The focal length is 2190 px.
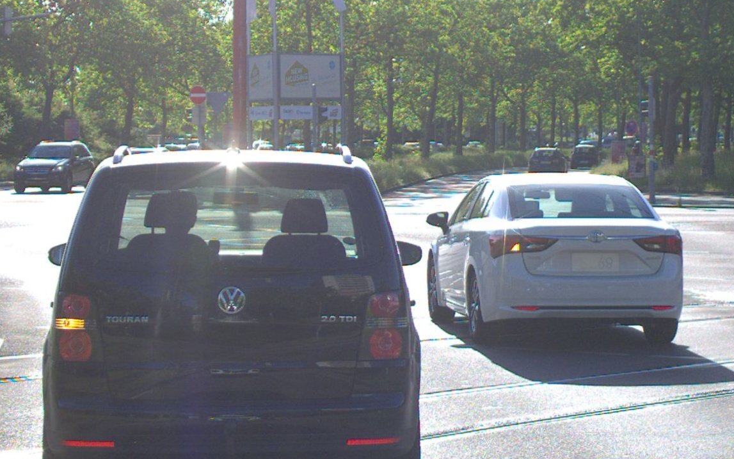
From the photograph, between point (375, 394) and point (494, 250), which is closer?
point (375, 394)

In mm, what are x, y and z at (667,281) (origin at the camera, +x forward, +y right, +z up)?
(17772, 2441, -422)

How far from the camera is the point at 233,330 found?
9.02 metres

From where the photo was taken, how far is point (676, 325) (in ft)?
58.0

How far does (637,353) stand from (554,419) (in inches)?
178

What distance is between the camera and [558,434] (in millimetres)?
13145

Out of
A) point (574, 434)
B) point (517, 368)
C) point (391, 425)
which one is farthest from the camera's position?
point (517, 368)

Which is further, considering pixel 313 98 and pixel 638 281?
pixel 313 98

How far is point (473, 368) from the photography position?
1725 centimetres

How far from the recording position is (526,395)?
1547 cm

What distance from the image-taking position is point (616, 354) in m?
18.4

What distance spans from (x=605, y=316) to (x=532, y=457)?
563cm

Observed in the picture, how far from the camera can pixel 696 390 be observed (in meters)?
15.8

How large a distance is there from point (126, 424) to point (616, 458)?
3.95 m

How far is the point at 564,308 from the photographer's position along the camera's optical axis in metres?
17.6

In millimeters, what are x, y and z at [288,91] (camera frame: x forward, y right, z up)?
(72847, -2587, 4572)

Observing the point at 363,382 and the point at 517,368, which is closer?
the point at 363,382

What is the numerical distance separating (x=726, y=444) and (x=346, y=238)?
4215 millimetres

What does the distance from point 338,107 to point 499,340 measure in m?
47.1

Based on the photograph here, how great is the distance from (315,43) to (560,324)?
200 ft

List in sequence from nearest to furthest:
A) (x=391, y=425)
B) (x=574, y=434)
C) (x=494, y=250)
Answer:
1. (x=391, y=425)
2. (x=574, y=434)
3. (x=494, y=250)

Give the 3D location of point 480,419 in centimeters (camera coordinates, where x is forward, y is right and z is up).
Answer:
(1405, 72, -121)

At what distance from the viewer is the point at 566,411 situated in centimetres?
1452
